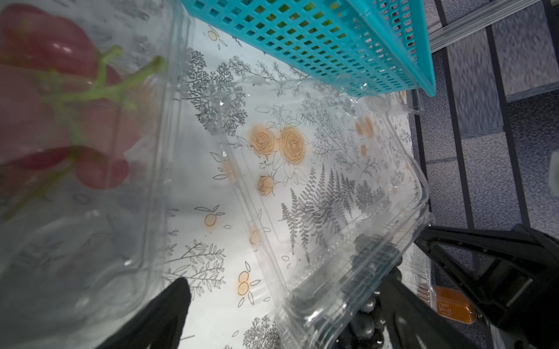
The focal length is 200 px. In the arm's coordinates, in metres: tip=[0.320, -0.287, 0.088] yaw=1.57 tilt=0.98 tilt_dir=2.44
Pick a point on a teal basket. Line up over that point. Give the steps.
Teal basket: at (356, 42)
Spot straight below the gripper: (216, 263)
Gap right in the image ≈ 0.075 m
Gap up in the image ≈ 0.170 m
Image right, in the arm's axes = (cos(yaw), sin(yaw)) = (cos(1.57), sin(1.57)) = (0.001, 1.000)
Image up, in the arm's axes = (-sin(yaw), cos(yaw)) = (-1.000, 0.001)
Move = gap right · image right + gap up · image up = 0.075 · (0.001, 1.000) + 0.170 · (-1.000, 0.001) = (-0.170, 0.075) m
New position = tip + move = (0.320, -0.287) + (-0.170, 0.075) = (0.150, -0.212) m
Length of the move = √((-0.170)² + 0.075²) = 0.186 m
Lined up already (within 0.02 m)? 0.186 ≥ 0.02, so no
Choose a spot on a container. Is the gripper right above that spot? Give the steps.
Container: at (319, 164)
Spot straight below the gripper: (216, 263)
Gap right in the image ≈ 0.126 m
Gap up in the image ≈ 0.092 m
Image right, in the arm's axes = (cos(yaw), sin(yaw)) = (cos(1.57), sin(1.57)) = (0.001, 1.000)
Image up, in the arm's axes = (-sin(yaw), cos(yaw)) = (-1.000, 0.001)
Move = gap right · image right + gap up · image up = 0.126 · (0.001, 1.000) + 0.092 · (-1.000, 0.001) = (-0.092, 0.126) m
New position = tip + move = (0.320, -0.287) + (-0.092, 0.126) = (0.228, -0.161) m
Length of the move = √((-0.092)² + 0.126²) = 0.156 m
Lined up (within 0.02 m)? 0.156 ≥ 0.02, so no
